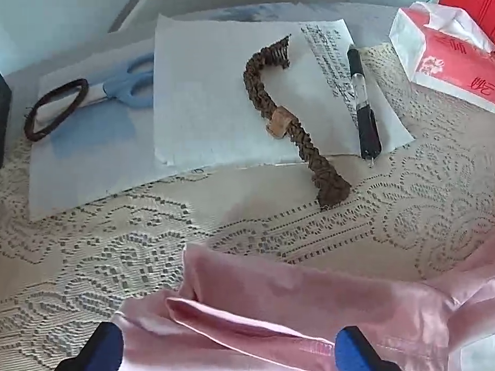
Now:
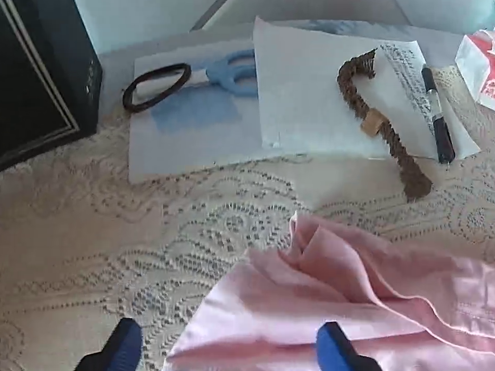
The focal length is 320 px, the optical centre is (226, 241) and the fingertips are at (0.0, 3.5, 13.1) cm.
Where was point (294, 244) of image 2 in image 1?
[186, 277]
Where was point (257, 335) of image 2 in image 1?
out of view
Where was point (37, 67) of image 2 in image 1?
out of view
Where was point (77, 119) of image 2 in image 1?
out of view
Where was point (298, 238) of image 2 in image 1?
[188, 271]
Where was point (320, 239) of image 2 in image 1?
[209, 272]
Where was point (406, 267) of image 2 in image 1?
[309, 298]
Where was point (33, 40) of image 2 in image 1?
out of view
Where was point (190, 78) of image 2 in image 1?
[86, 95]
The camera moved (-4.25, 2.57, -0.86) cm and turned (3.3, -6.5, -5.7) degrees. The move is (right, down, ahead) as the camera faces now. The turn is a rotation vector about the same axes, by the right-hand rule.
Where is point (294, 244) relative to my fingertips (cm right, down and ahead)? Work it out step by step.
Match in image 1: (186, 277)
Lens distortion: small
With the camera's turn undone = (186, 277) rotated by (-3.3, 6.5, 5.7) degrees = (218, 293)
Disparity in x = 218 - 294 = -76 px
Pixels from centre = 218 - 226 = -8 px
Depth = (focal length · move right - pixels from centre · move ahead) / disparity = (320 · (-4.25) - (-8) · (-0.86)) / (-76) = (-1360 - 6.88) / (-76) = -1366.88 / (-76) = 18.0 cm
Right of the camera = (x - centre x) · depth / focal length = (294 - 226) · 18.0 / 320 = 3.8 cm
Down from the camera = (y - centre y) · depth / focal length = (244 - 241) · 18.0 / 320 = 0.2 cm
From the fingertips = (right, down, depth) - fingertips = (3.8, 0.2, 18.0) - (0.0, 3.5, 13.1) = (3.8, -3.3, 4.9) cm
Between the fingers? no
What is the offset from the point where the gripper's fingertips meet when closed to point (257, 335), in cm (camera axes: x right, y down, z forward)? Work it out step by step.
Match in image 1: out of view, so can't triangulate
Estimated depth ≈ 14.9 cm
Right of the camera ≈ 1.5 cm
Down from the camera ≈ 4.6 cm
From the fingertips = (right, down, depth) - fingertips = (1.5, 4.6, 14.9) - (0.0, 3.5, 13.1) = (1.5, 1.1, 1.8) cm
Between the fingers? maybe
